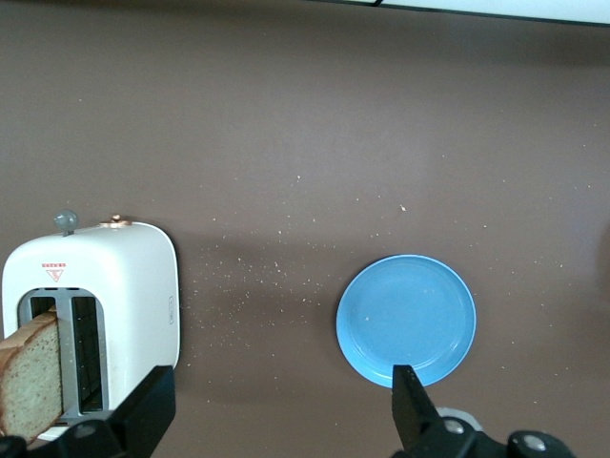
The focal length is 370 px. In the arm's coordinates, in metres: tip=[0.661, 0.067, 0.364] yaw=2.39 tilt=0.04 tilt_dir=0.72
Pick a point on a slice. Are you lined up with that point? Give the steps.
Slice: at (29, 383)
Where the gripper would land: (302, 242)
Offset right in the image: about -0.252 m
Offset up in the image: about -0.095 m
Image right, in the arm's axes = (cos(yaw), sin(yaw)) = (cos(2.39), sin(2.39)) = (-0.731, 0.683)
Image up, in the arm's axes = (-sin(yaw), cos(yaw)) = (-0.683, -0.731)
Move = offset right * image right + offset up * image up = -0.252 * (-0.731, 0.683) + (-0.095) * (-0.683, -0.731) = (0.249, -0.103) m
Target = tip + move = (0.661, 0.067) + (0.249, -0.103) = (0.910, -0.036) m
Length of the move = sqrt(0.249^2 + (-0.103)^2) = 0.269 m
Lined up (within 0.02 m)? 0.269 >= 0.02, so no
